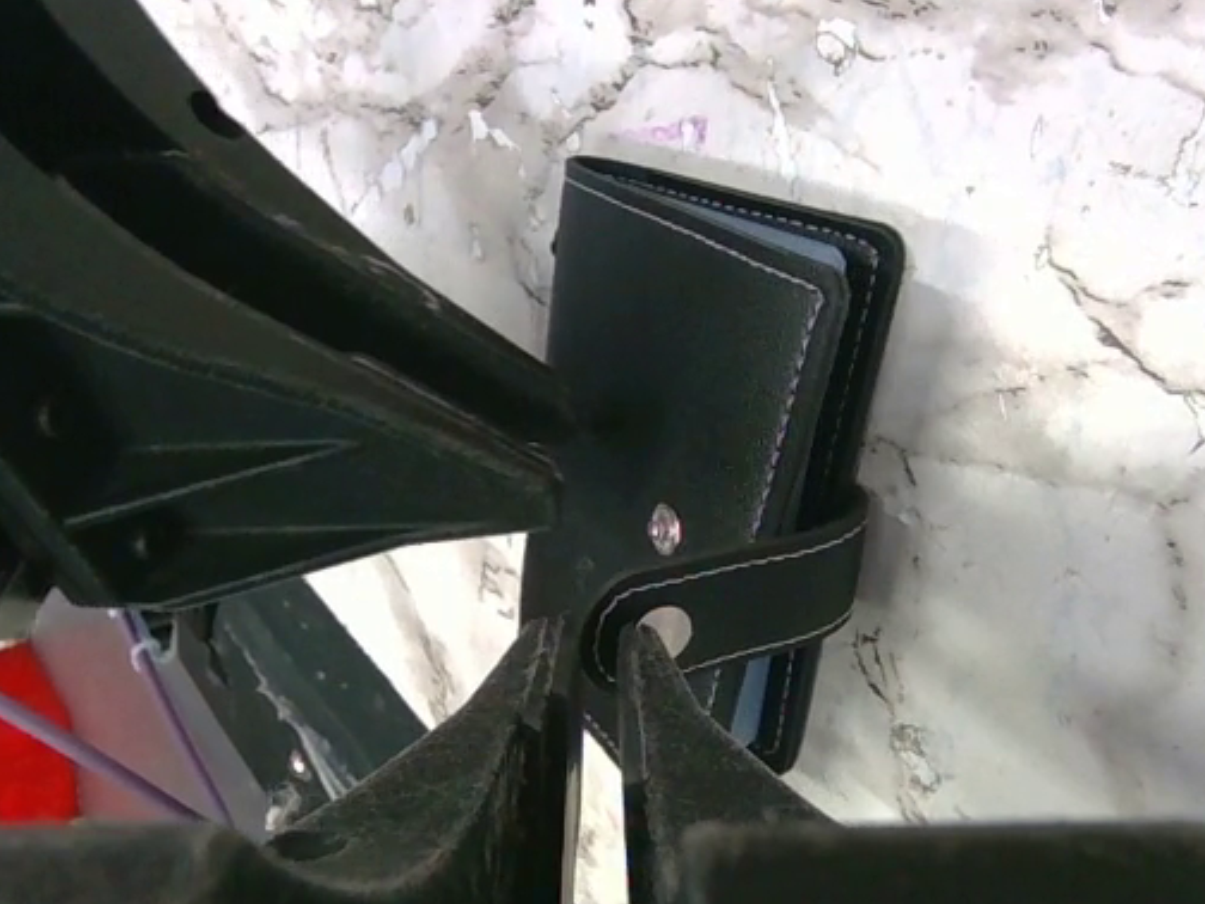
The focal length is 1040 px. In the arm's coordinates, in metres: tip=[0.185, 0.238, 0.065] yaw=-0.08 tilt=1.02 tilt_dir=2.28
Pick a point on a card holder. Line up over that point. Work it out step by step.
Card holder: at (723, 290)
Spot straight below the gripper: (831, 571)
Offset right in the image ~ -0.009 m
Offset up in the image ~ 0.048 m
Image right, in the arm's axes = (cos(yaw), sin(yaw)) = (cos(-0.08), sin(-0.08)) = (0.997, -0.080)
Image up, in the arm's axes = (-sin(yaw), cos(yaw)) = (0.080, 0.997)
Move = offset right * image right + offset up * image up = -0.009 * (0.997, -0.080) + 0.048 * (0.080, 0.997) = (-0.005, 0.049) m
Target = tip + move = (0.185, 0.238) + (-0.005, 0.049) = (0.180, 0.287) m
Distance to move = sqrt((-0.005)**2 + 0.049**2) = 0.049 m
Lined up before moving (within 0.02 m)? 0.049 >= 0.02, so no
